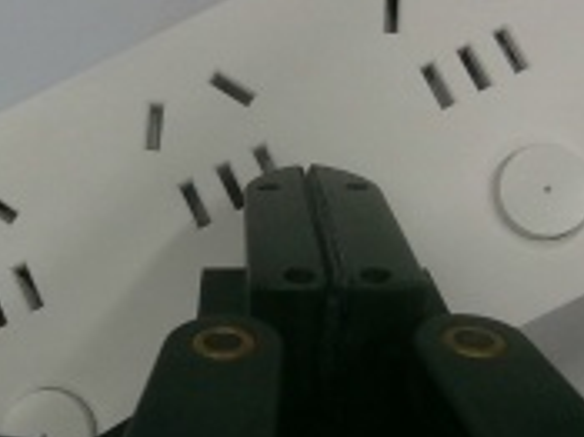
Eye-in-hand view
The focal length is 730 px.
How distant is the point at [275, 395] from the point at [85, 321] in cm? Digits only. 5.4
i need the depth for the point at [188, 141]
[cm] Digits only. 11.7
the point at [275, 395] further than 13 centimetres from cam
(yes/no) no
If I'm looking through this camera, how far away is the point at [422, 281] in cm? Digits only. 8.1
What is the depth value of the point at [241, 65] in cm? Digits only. 11.9
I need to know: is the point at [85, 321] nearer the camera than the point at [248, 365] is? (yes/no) no
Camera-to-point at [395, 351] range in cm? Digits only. 8.2
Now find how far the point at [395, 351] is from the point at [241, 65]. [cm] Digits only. 5.8
